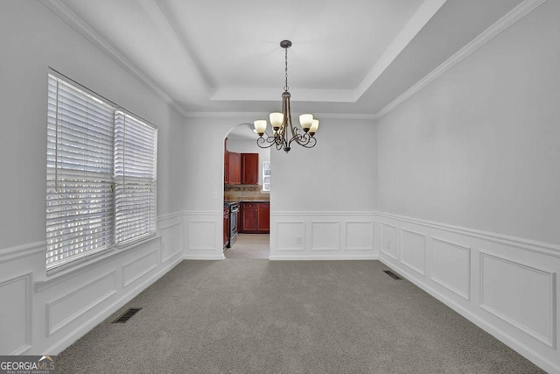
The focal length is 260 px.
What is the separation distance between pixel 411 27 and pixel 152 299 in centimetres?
390

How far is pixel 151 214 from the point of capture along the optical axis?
3.56 meters

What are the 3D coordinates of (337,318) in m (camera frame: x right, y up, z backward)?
(0.57, -1.30, -2.59)

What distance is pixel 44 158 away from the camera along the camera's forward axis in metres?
1.88

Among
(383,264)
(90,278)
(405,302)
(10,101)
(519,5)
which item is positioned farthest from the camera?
(383,264)

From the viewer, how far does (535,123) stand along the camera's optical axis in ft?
6.39

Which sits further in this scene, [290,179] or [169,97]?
[290,179]

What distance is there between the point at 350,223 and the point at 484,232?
2510 millimetres

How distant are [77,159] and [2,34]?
916mm

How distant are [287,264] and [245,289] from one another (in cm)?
125

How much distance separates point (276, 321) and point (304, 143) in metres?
3.05

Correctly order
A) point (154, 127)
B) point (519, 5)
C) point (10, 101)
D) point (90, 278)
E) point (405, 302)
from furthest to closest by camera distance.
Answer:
1. point (154, 127)
2. point (405, 302)
3. point (90, 278)
4. point (519, 5)
5. point (10, 101)

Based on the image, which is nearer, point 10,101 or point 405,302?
point 10,101

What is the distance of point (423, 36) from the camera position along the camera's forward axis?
236 cm

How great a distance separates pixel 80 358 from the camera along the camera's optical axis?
6.40ft

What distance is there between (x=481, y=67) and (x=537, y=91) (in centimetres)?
64

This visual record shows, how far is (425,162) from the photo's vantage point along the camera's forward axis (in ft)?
11.0

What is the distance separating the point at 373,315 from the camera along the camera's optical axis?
265 cm

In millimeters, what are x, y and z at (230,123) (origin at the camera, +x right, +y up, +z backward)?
(-906, 1155, -4801)

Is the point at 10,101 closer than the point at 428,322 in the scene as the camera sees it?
Yes

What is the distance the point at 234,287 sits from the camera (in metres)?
3.41

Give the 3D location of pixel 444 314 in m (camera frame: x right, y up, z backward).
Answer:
(1.67, -1.30, -2.67)

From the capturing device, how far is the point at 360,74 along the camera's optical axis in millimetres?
3629
